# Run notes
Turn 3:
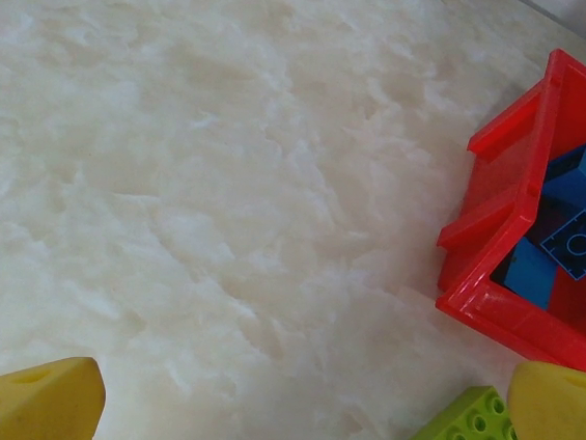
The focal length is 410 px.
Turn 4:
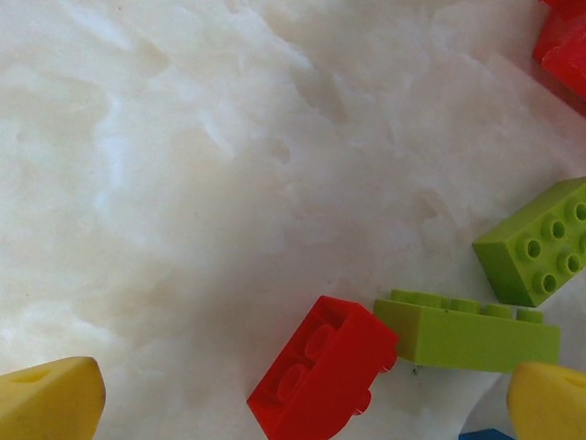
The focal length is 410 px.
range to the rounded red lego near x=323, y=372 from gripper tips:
3 centimetres
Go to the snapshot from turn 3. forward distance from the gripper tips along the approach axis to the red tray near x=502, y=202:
13 centimetres
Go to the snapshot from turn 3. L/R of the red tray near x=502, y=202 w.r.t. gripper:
Right
